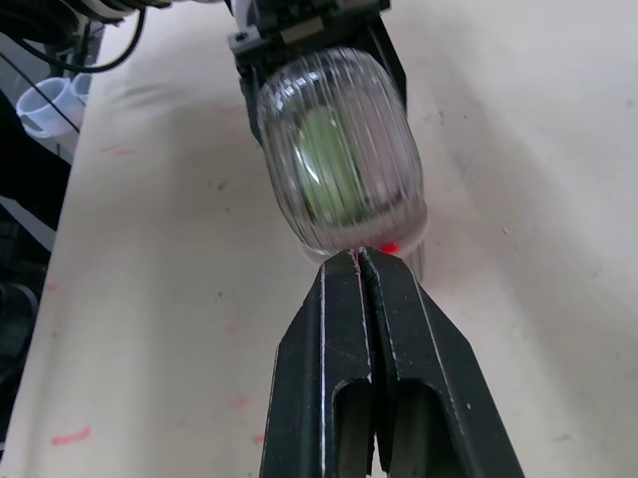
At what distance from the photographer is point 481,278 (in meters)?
0.19

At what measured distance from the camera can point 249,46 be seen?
167 millimetres

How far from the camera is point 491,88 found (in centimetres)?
25.4

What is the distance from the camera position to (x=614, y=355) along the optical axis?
0.16m

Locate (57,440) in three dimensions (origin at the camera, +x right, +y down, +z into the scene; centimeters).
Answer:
(-13.3, 10.2, 19.1)

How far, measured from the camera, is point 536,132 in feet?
0.75

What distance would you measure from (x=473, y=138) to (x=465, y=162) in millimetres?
20

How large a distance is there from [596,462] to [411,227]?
0.360 feet

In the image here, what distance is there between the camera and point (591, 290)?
0.17m

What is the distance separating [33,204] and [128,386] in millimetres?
828

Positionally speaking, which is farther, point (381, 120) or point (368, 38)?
point (368, 38)

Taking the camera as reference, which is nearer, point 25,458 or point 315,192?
point 315,192

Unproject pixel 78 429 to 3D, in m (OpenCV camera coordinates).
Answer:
(-0.123, 0.096, 0.192)

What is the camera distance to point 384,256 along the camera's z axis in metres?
0.09

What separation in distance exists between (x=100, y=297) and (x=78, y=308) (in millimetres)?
15

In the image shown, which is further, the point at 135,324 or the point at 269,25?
the point at 135,324

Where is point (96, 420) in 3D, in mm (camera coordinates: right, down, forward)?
(-114, 92, 192)

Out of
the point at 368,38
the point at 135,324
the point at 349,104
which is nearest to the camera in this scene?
the point at 349,104

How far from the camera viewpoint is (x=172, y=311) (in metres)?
0.21

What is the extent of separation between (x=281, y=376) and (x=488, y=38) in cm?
30.7

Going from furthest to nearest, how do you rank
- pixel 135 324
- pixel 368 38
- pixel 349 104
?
pixel 135 324, pixel 368 38, pixel 349 104

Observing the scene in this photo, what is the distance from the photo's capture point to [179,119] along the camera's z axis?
311 millimetres

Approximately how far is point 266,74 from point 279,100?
0.167ft
